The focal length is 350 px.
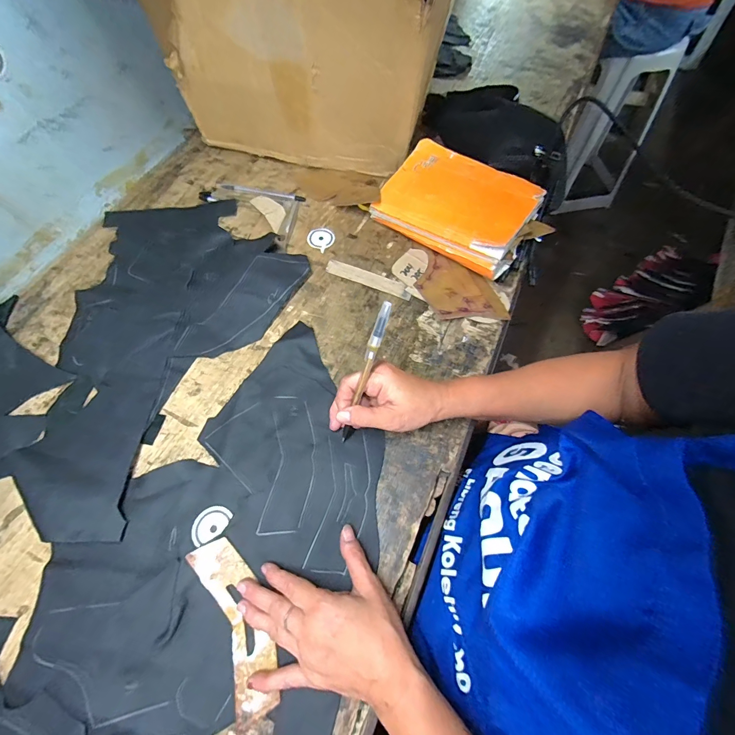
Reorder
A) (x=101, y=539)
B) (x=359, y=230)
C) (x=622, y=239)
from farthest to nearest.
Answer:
(x=622, y=239), (x=359, y=230), (x=101, y=539)

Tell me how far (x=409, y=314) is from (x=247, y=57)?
0.39m

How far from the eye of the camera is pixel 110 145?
52.9cm

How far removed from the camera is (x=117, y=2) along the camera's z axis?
1.485 ft

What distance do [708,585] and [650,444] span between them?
72 mm

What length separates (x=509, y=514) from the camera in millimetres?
291

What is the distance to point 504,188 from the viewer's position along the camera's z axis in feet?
1.52

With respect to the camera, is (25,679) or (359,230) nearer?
(25,679)

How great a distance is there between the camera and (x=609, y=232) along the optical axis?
152.8cm

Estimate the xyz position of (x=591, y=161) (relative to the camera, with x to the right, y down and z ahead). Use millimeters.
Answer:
(987, -907, 1526)

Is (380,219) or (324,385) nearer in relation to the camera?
(324,385)

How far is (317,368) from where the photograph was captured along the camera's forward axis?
16.39 inches

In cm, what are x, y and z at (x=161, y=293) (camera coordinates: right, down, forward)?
(-27.3, -9.9, 45.9)

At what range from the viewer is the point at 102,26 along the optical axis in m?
0.45

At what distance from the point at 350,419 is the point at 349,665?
189 mm

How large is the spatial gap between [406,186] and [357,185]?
3.42 inches

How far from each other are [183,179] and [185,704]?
0.67 meters

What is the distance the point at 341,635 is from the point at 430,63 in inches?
24.92

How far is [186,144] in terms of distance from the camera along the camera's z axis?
0.61m

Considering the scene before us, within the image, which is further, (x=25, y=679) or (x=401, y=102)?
(x=401, y=102)

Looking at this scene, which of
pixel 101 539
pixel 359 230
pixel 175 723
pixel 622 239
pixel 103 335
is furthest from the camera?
pixel 622 239

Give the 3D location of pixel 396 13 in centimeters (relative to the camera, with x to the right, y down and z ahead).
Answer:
(3.1, -38.1, 37.3)

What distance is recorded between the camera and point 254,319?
442mm
